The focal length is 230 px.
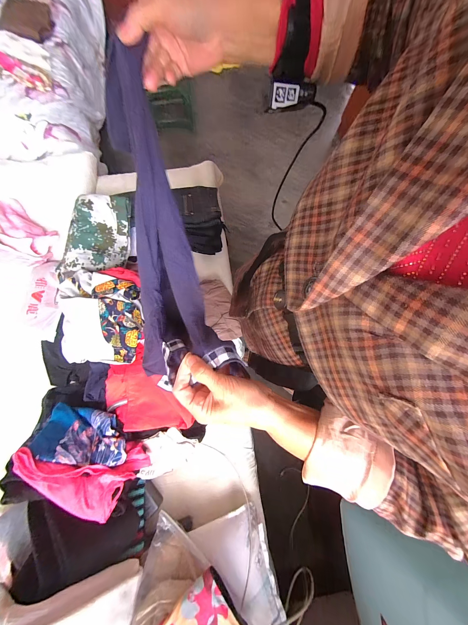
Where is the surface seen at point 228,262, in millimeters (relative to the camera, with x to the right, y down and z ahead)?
(-26, -223, 1014)

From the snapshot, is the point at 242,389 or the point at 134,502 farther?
the point at 134,502

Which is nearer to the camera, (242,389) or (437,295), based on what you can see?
(437,295)

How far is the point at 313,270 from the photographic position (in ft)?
0.67

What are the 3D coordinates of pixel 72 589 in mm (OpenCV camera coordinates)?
(-327, 560, 459)

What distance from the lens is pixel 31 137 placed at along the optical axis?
3.067 feet

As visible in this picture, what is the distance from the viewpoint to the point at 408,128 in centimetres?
14.1

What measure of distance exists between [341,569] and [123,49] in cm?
154.1

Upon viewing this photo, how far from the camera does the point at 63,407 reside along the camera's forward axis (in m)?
0.66

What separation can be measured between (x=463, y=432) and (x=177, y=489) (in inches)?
32.00

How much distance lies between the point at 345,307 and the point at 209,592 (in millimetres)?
699

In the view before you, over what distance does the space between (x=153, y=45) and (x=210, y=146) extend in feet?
4.88

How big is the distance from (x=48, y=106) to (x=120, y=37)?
3.614ft

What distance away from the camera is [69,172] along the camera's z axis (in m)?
0.93

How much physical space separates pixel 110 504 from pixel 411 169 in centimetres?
77.4

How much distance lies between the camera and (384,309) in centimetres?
16.1

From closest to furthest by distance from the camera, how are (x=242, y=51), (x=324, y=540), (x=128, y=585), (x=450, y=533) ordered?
1. (x=450, y=533)
2. (x=242, y=51)
3. (x=128, y=585)
4. (x=324, y=540)

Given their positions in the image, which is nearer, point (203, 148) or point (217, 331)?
point (217, 331)

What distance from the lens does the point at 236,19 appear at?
247 millimetres

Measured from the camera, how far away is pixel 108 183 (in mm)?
980

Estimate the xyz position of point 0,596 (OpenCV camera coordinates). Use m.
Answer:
(-0.440, 0.534, 0.426)

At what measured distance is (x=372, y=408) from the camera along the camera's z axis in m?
0.17

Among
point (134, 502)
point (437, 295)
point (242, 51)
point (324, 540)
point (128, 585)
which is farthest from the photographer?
point (324, 540)
